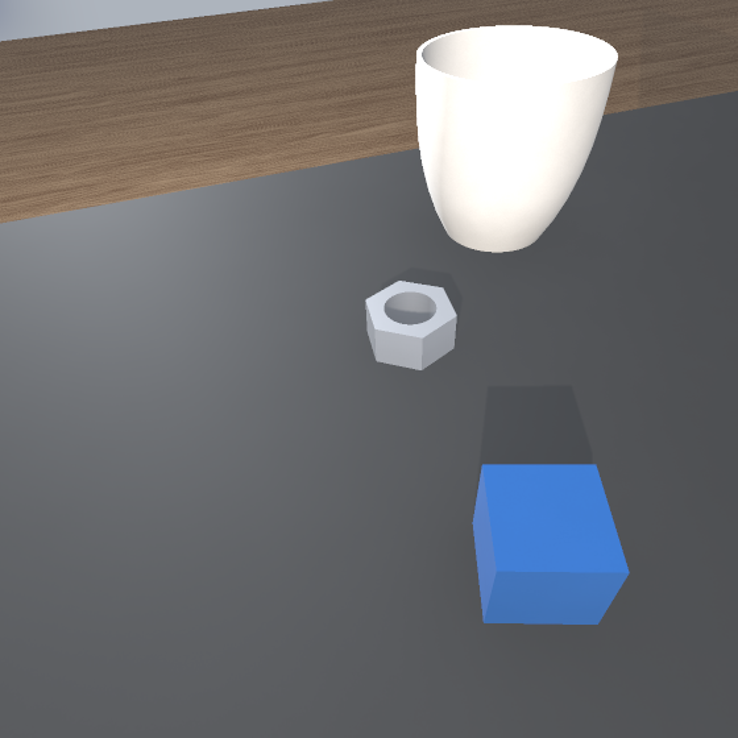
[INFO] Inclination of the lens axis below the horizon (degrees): 44
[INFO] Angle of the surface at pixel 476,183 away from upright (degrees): 9
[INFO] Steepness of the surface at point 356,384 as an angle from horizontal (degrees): 0
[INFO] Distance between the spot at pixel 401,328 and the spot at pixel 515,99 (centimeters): 11
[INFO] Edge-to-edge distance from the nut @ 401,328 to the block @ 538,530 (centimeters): 8
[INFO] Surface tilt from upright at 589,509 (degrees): 90
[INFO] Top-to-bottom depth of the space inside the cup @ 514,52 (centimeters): 9
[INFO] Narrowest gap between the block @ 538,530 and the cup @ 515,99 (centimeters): 16
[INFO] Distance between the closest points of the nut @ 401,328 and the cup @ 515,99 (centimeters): 6
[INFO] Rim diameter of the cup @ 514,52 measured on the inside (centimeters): 9
